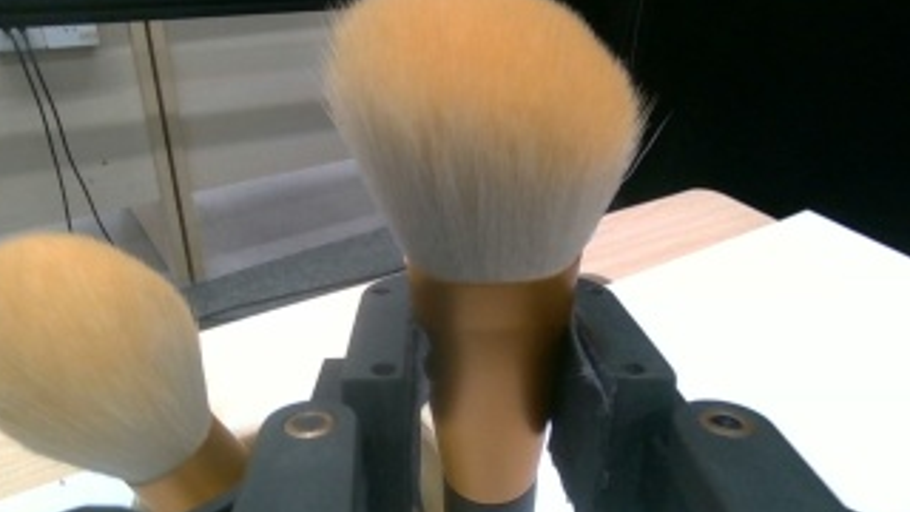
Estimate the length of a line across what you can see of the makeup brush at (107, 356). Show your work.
True size ≈ 3.9 cm
Edges: (50, 456), (154, 274)
Size in the image = √((154 - 50)² + (456 - 274)²) = 210 px
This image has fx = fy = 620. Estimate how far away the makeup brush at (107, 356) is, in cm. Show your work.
Distance from the camera = focal length · true size / size in the image = 620 · 3.9 / 210 = 11.5 cm
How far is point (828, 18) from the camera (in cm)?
103.3
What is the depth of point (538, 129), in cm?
6.7
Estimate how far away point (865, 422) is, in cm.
33.8
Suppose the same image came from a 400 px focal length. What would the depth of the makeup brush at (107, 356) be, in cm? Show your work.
Distance from the camera = focal length · true size / size in the image = 400 · 3.9 / 210 = 7.4 cm
